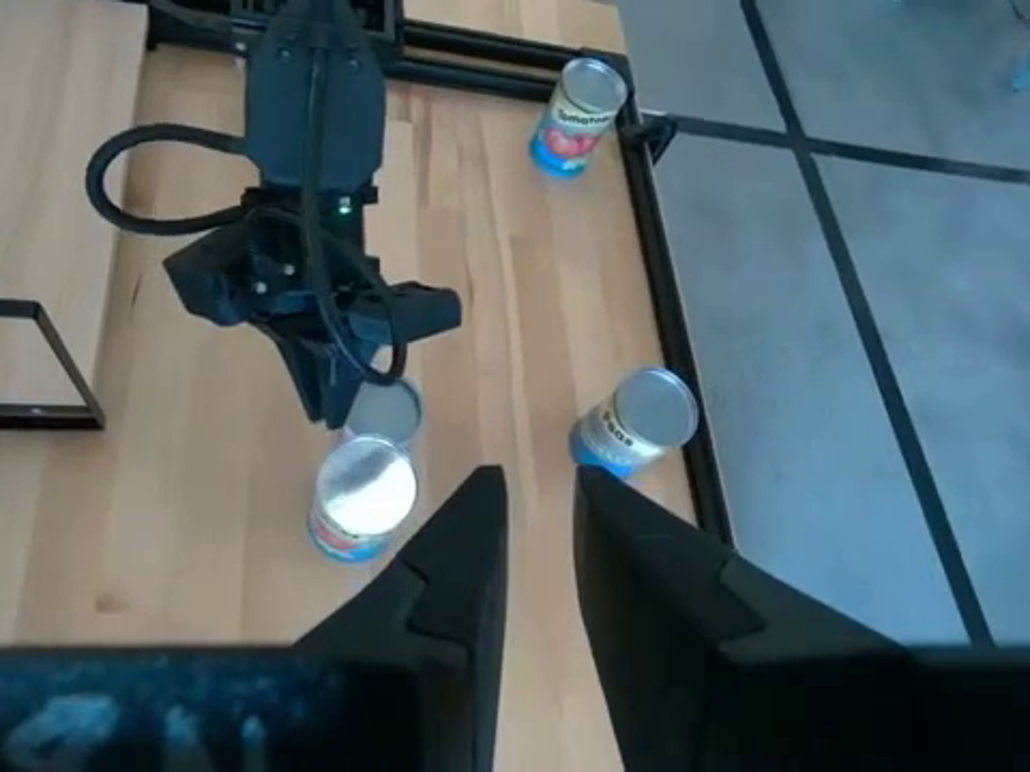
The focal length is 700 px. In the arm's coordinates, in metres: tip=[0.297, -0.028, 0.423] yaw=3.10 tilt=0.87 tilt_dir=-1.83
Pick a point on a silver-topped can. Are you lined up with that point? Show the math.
Silver-topped can: at (638, 425)
Going straight down, the gripper lands at: (319, 689)
Error right in the image ≈ 0.216 m
Error up in the image ≈ 0.184 m
Image right, in the arm's axes = (cos(yaw), sin(yaw)) = (cos(3.10), sin(3.10)) = (-0.999, 0.042)
Image up, in the arm's axes = (-sin(yaw), cos(yaw)) = (-0.042, -0.999)
Move = error right × image right + error up × image up = 0.216 × (-0.999, 0.042) + 0.184 × (-0.042, -0.999) = (-0.224, -0.175) m
New position = tip + move = (0.297, -0.028) + (-0.224, -0.175) = (0.073, -0.203) m
Distance to move = √((-0.224)² + (-0.175)²) = 0.284 m
Lined up (within 0.02 m)? 0.284 ≥ 0.02, so no
